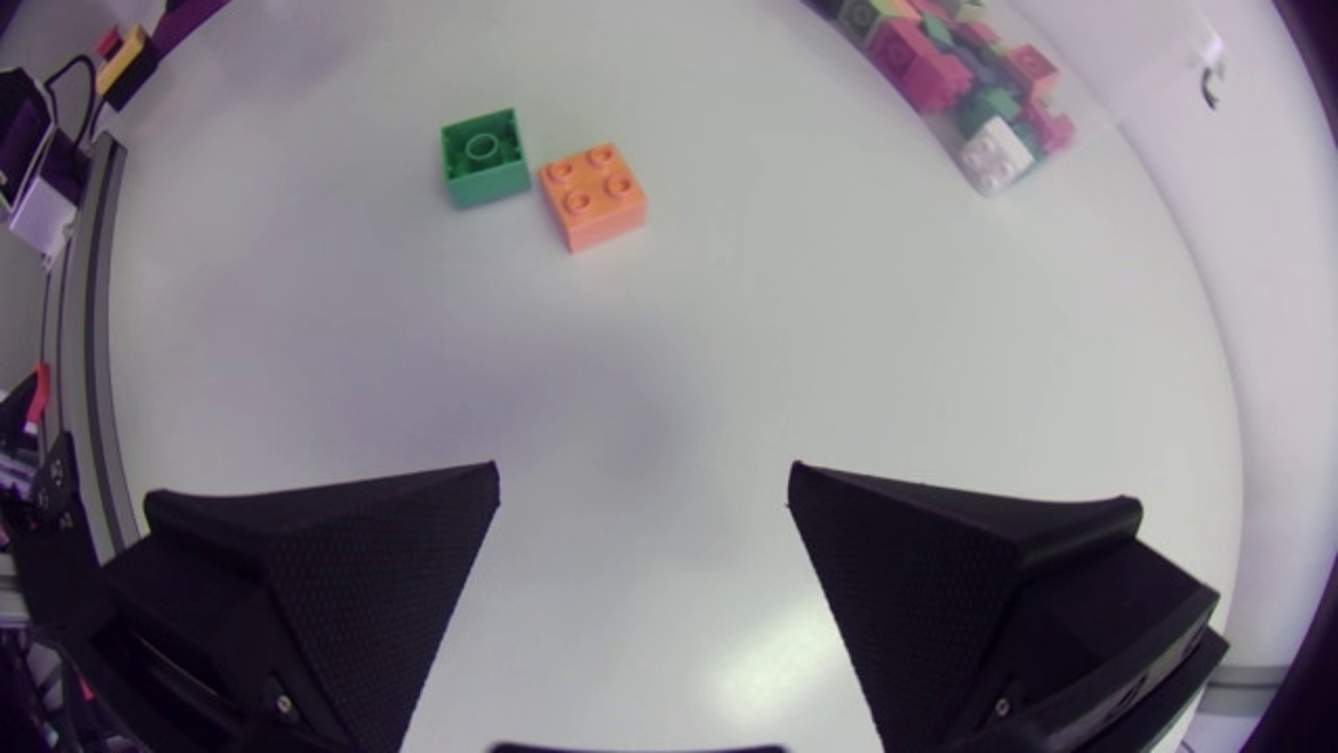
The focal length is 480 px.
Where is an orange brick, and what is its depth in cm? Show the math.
Location: (592, 189)
Edge pixels: (552, 212), (635, 177)
Size in pixels = √((635 - 552)² + (212 - 177)²) = 90 px
Real size ≈ 3.3 cm
Distance = focal length × real size / size in pixels = 480 × 3.3 / 90 = 17.6 cm
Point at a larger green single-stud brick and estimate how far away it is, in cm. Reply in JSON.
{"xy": [486, 166], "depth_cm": 17.1}
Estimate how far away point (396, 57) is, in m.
0.205
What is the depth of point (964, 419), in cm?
17.6
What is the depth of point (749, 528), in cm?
15.8
